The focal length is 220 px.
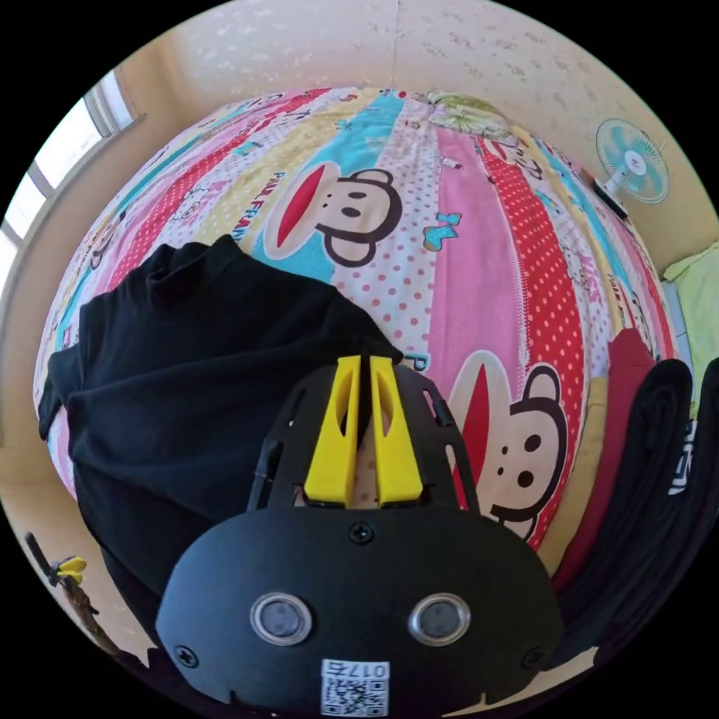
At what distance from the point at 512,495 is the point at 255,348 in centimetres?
29.3

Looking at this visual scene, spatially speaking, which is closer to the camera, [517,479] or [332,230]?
[517,479]

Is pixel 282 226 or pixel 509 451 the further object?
pixel 282 226

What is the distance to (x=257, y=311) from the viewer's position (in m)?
0.192

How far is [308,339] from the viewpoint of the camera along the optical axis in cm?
18.9

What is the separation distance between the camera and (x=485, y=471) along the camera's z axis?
168 mm

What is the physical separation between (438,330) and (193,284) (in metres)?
0.272

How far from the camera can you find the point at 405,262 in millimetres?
231

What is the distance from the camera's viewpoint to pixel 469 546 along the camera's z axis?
0.038 m

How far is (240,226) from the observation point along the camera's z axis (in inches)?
9.41

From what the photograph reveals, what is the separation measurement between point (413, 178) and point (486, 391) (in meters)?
0.341

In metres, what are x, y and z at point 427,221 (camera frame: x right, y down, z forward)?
(0.090, -0.185, 0.250)

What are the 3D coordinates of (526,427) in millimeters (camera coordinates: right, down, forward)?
(174, 68, 178)

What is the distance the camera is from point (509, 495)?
160 millimetres

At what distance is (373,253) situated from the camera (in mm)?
233

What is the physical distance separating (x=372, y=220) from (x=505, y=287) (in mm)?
185

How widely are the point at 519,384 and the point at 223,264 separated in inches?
13.58

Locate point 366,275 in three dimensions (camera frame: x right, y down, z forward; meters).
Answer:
(0.008, -0.091, 0.226)

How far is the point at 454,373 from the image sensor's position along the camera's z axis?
196 mm

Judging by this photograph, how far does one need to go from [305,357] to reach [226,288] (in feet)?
0.382
